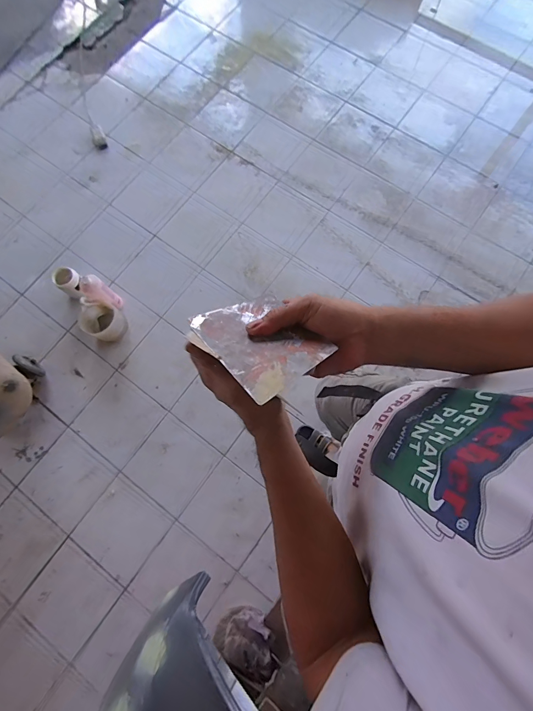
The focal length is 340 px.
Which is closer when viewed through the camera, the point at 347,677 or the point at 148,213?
the point at 347,677

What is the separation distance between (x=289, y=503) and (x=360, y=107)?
6.763 feet

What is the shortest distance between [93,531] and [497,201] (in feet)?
7.444

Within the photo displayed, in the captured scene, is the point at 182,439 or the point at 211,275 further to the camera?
the point at 211,275

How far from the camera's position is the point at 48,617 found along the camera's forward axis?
4.098ft

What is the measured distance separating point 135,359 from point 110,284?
0.389 meters

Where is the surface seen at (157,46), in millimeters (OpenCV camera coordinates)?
(-600, -1699, 1867)

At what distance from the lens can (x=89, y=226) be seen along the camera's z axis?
5.336ft

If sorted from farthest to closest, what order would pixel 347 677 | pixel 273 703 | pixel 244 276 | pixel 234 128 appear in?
pixel 234 128
pixel 244 276
pixel 273 703
pixel 347 677

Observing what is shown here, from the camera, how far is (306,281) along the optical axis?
1.489 m

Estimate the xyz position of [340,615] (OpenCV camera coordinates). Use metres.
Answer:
(0.067, 0.233, 0.304)

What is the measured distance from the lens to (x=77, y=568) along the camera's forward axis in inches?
50.31

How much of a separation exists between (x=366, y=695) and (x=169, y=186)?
73.02 inches

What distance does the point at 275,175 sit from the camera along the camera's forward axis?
5.461 ft

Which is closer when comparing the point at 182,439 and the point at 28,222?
the point at 182,439

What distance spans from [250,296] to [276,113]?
3.190 ft

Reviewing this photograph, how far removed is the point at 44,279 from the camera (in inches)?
62.01

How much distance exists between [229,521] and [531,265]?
1.704 metres

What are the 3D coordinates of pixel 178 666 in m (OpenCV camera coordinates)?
(-0.180, 0.634, 0.692)

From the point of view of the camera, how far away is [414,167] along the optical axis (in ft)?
5.441

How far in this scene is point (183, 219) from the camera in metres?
1.621

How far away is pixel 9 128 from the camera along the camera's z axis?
1.763 m

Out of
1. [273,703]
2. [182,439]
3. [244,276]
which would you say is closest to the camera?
[273,703]
